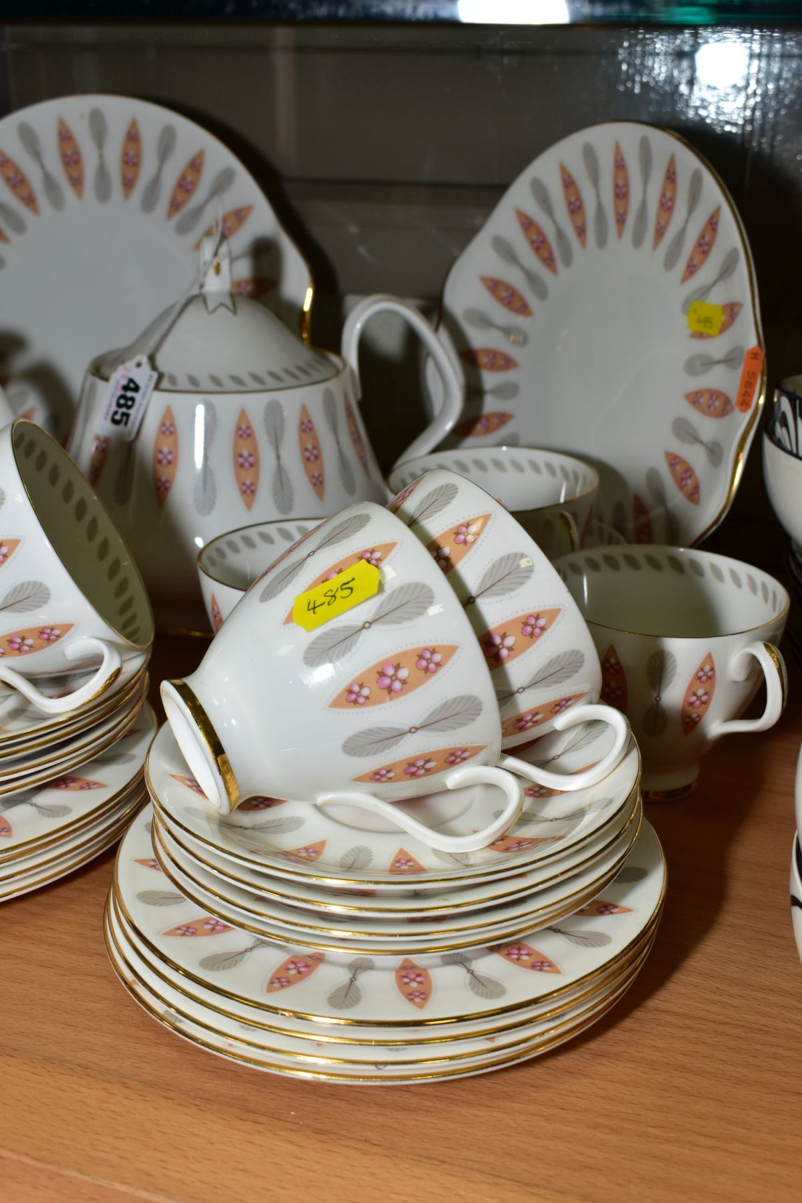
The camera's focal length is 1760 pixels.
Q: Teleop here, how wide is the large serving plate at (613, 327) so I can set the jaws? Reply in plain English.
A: About 20.0 centimetres, judging by the image.
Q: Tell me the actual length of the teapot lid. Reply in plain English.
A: Maybe 10.3 centimetres.
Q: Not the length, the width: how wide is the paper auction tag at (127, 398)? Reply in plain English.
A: Probably around 1.8 centimetres.
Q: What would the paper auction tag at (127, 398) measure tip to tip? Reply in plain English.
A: About 3.8 centimetres.
